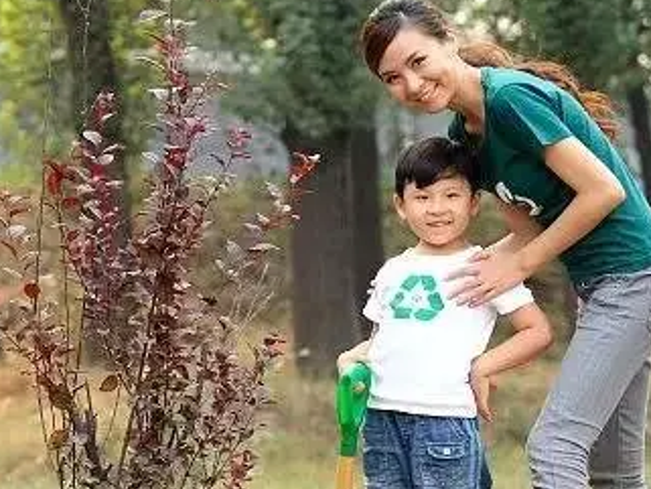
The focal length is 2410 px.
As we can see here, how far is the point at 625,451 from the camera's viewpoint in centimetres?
718

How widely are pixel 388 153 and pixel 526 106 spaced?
24812mm

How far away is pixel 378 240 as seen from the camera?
24.6 meters

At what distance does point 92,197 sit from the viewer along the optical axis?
6089mm

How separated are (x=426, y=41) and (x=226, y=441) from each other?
4.07 ft

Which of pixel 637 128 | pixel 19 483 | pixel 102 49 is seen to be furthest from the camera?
pixel 637 128

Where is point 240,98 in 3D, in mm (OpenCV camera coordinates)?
(-647, -1108, 18291)

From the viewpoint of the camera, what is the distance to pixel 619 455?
7189mm

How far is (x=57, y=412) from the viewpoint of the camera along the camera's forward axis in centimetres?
641

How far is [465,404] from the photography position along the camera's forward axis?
679cm

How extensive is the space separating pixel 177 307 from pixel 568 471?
49.4 inches

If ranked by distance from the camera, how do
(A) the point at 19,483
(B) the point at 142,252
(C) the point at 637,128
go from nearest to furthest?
(B) the point at 142,252 → (A) the point at 19,483 → (C) the point at 637,128

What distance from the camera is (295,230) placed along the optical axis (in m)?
20.6

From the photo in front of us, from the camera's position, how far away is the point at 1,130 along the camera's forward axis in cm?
3084

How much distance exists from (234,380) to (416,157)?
3.36 feet

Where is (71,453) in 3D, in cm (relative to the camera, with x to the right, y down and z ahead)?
(-65, 54, 618)

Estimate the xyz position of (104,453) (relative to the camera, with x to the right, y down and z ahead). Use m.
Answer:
(-0.58, 0.55, 6.29)

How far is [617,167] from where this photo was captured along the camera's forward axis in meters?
6.94

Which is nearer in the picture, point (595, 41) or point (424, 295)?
point (424, 295)

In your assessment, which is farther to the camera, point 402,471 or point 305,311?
point 305,311

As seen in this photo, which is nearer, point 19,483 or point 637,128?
point 19,483

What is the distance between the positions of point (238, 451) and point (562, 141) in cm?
123

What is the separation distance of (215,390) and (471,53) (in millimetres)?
1339
